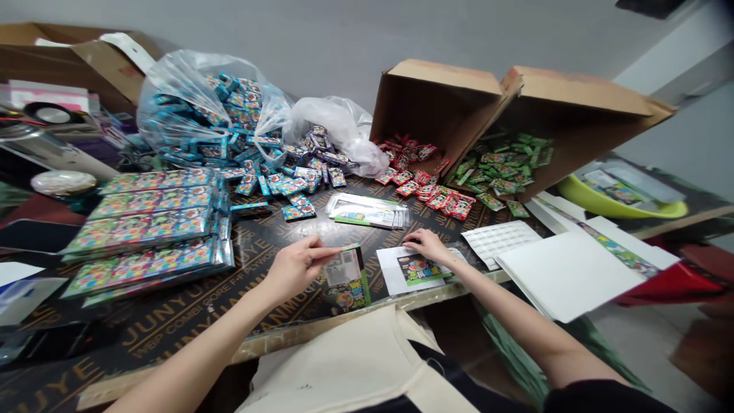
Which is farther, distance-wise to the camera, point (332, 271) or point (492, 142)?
point (492, 142)

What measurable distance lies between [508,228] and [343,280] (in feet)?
1.815

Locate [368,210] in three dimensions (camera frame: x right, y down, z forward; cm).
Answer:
(-0.8, 2.3, 55.0)

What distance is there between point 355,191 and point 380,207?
0.126m

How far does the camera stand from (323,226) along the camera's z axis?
1.656ft

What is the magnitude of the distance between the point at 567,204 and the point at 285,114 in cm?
105.0

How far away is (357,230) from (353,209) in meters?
0.083

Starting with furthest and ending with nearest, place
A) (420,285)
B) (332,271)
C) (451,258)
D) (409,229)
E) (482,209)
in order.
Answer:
(482,209)
(409,229)
(420,285)
(451,258)
(332,271)

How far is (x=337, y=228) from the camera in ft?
1.669

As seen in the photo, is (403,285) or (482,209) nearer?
(403,285)

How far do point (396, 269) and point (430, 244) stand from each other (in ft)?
0.397

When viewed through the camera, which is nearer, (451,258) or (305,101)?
(451,258)

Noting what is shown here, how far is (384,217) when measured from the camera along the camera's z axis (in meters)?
0.540

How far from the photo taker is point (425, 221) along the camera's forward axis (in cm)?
56.8

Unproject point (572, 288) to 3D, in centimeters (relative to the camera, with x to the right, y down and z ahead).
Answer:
(46.3, 25.4, 41.3)

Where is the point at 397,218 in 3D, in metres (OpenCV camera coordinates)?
(0.080, 0.053, 0.547)

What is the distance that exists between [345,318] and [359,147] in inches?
24.15

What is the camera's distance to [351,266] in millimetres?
324

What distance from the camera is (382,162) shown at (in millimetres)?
615

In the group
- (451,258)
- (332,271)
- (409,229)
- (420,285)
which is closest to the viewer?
(332,271)

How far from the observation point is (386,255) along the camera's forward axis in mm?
465

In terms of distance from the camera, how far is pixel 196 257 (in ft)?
1.125

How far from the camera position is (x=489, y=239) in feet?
1.749
